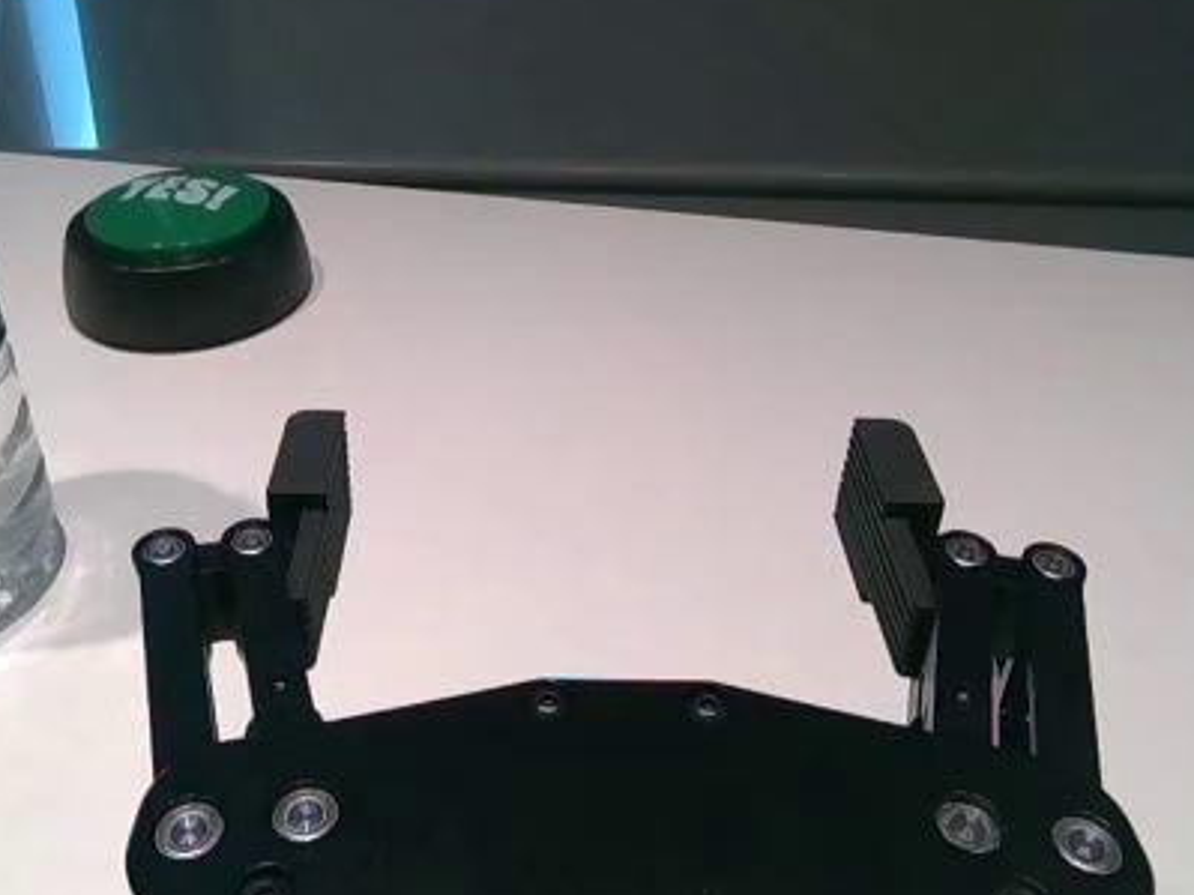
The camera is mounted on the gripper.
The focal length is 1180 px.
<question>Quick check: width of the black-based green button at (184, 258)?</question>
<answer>A gripper closing on the black-based green button at (184, 258) needs an opening of about 0.082 m.</answer>
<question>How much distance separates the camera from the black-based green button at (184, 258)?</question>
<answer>Looking through the camera, the black-based green button at (184, 258) is about 0.385 m away.</answer>
